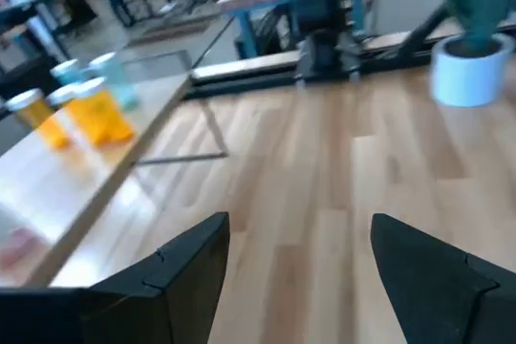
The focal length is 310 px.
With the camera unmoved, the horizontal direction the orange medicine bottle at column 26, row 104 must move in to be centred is right.
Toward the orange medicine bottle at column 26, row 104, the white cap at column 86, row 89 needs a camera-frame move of 76 mm to the left, 10 mm down and 20 mm forward.
